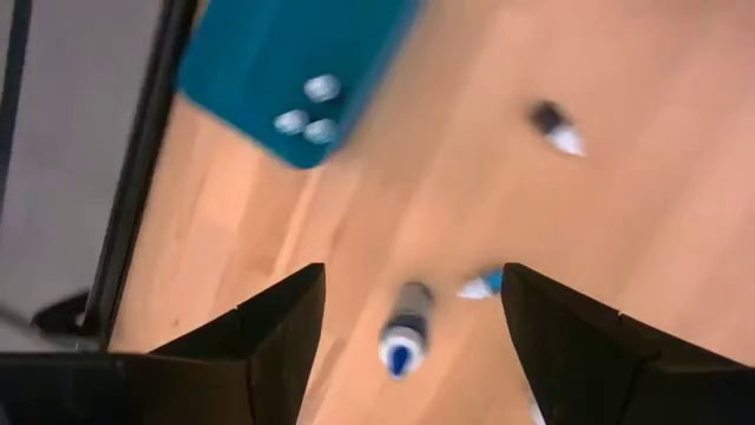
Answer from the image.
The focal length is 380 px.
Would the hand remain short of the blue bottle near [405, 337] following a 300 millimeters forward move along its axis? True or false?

False.

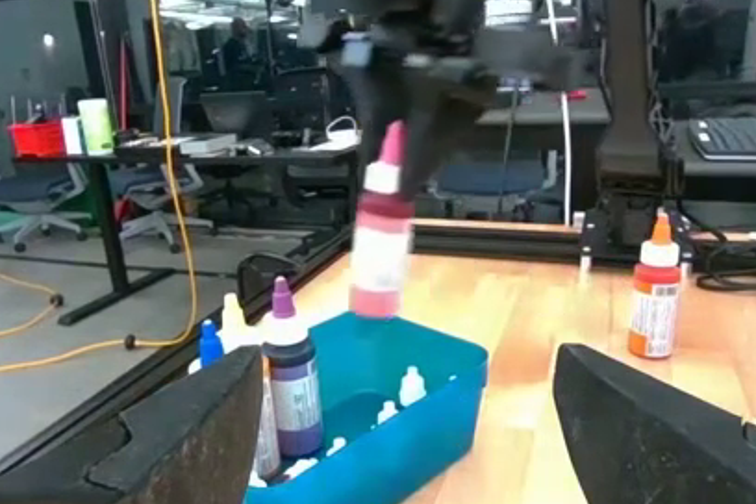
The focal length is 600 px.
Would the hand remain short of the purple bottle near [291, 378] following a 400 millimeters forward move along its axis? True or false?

False.

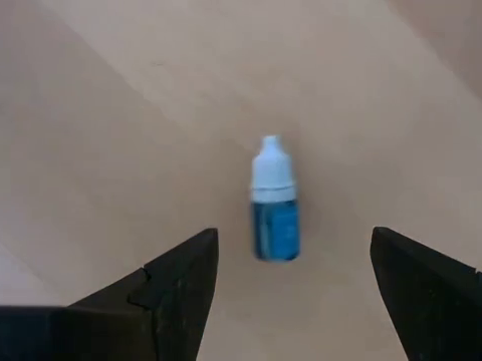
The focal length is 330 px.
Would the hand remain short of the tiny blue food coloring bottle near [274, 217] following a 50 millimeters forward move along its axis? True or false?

False.

